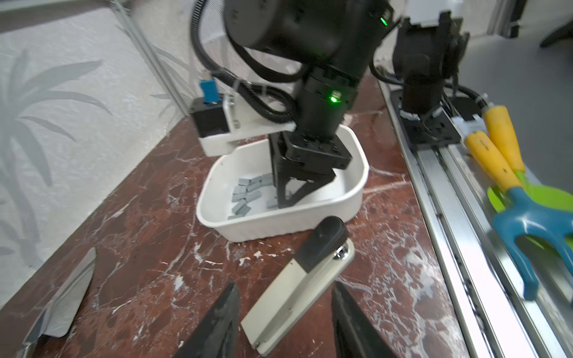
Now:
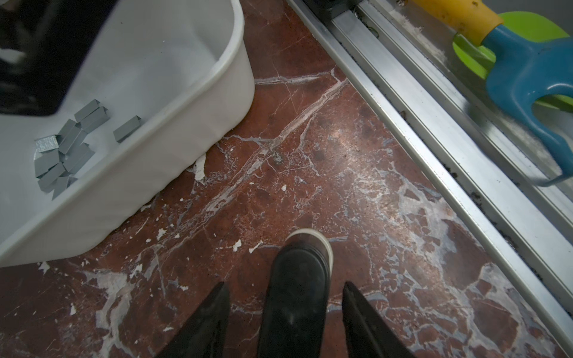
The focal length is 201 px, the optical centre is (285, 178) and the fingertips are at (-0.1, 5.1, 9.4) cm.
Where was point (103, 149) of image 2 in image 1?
[266, 197]
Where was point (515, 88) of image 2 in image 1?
[508, 223]
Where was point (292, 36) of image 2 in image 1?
[389, 151]
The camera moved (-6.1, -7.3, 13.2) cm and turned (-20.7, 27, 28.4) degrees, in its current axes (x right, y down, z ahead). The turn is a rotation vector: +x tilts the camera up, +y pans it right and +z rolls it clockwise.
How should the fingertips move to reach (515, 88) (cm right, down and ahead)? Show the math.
Same point in image 1: (508, 223)
Lens distortion: small
Corrected for the turn = (508, 223) rotated by (20.7, -27, -28.4) degrees = (352, 83)
Parallax in x = 352 - 515 = -163 px
Pixels from centre = 352 - 285 = 67 px
Depth = (focal length * move right - pixels from centre * move ahead) / parallax = (201 * (-6.1) - 67 * 13.2) / (-163) = (-1226.1 - 884.4) / (-163) = -2110.5 / (-163) = 12.9 cm
Right of the camera ≈ 14.8 cm
Down from the camera ≈ -5.4 cm
Offset = (right, down, depth) - fingertips = (14.8, -5.4, 12.9) - (-0.1, 5.1, 9.4) = (14.9, -10.5, 3.5) cm
Between the fingers? no
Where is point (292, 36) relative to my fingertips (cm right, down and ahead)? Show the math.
Same point in image 1: (389, 151)
Lens distortion: small
Corrected for the turn = (389, 151) rotated by (20.7, -27, -28.4) degrees = (252, 51)
Parallax in x = 252 - 292 = -40 px
Pixels from centre = 252 - 285 = -33 px
Depth = (focal length * move right - pixels from centre * move ahead) / parallax = (201 * (-6.1) - (-33) * 13.2) / (-40) = (-1226.1 - (-435.6)) / (-40) = -790.5 / (-40) = 19.8 cm
Right of the camera ≈ 0.7 cm
Down from the camera ≈ -13.0 cm
Offset = (right, down, depth) - fingertips = (0.7, -13.0, 19.8) - (-0.1, 5.1, 9.4) = (0.8, -18.1, 10.4) cm
Between the fingers? no
